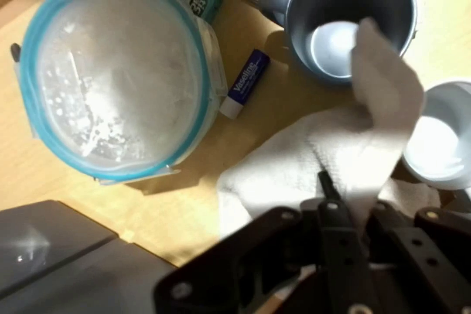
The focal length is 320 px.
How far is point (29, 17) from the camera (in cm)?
34.3
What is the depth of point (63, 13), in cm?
25.5
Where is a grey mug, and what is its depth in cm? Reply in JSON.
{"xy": [329, 48], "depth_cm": 29.8}
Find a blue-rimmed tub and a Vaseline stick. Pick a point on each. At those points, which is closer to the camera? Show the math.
Blue-rimmed tub: at (118, 87), depth ≈ 26.5 cm
Vaseline stick: at (246, 83), depth ≈ 30.5 cm
Compare the depths: 26.5 < 30.5
Closer to the camera: blue-rimmed tub
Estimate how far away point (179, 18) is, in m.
0.245
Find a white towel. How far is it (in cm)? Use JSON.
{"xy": [345, 144], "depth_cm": 14.9}
